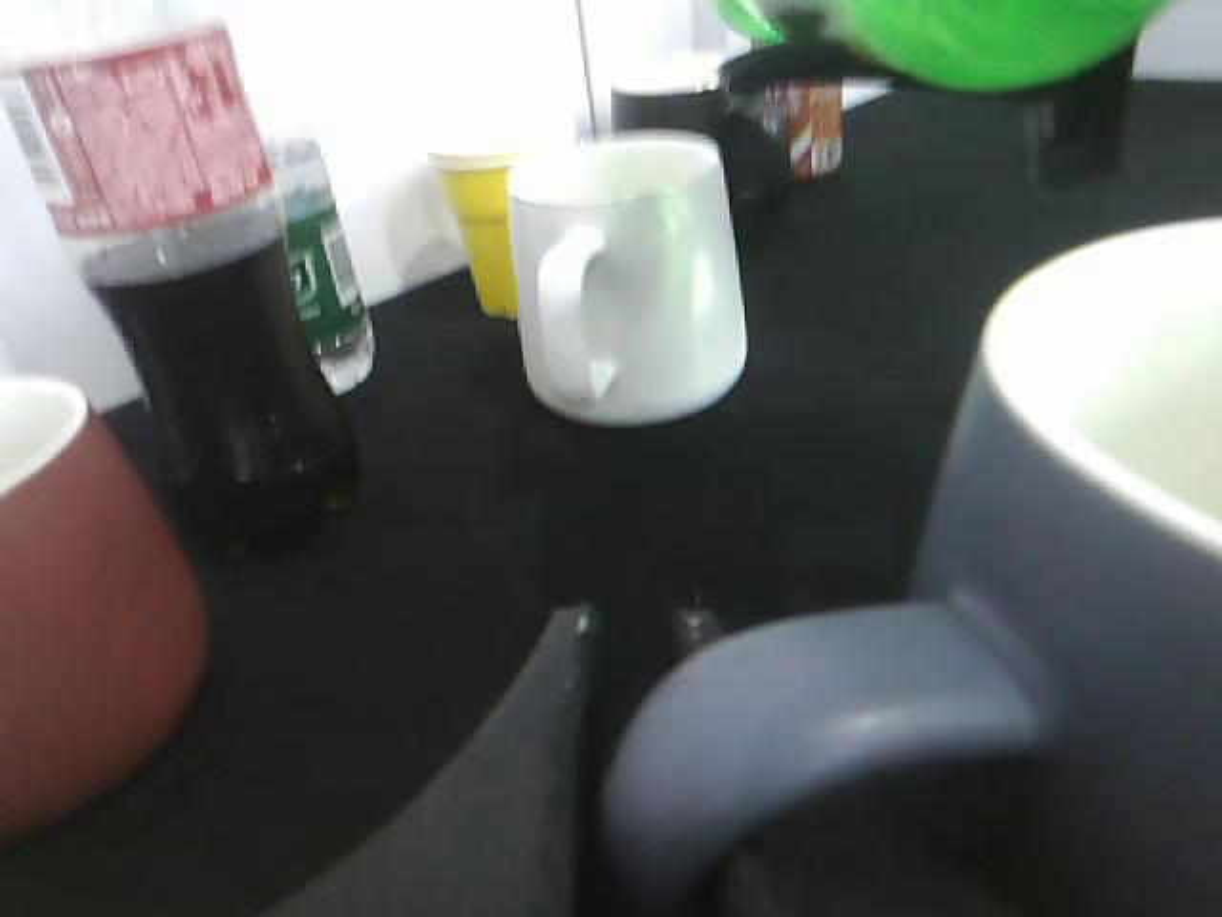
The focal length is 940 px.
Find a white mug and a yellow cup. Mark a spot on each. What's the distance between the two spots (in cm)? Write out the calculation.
White mug: at (640, 277), depth ≈ 31.4 cm
Yellow cup: at (480, 218), depth ≈ 42.4 cm
Difference across the image ≈ 8.2 cm
Depth difference = 42.4 − 31.4 = 11.0 cm
Distance = √(difference across the image² + depth difference²) = √(8.2² + 11.0²) = 13.7 cm
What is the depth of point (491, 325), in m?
0.434
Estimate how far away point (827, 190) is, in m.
0.537
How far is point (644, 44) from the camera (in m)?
0.576
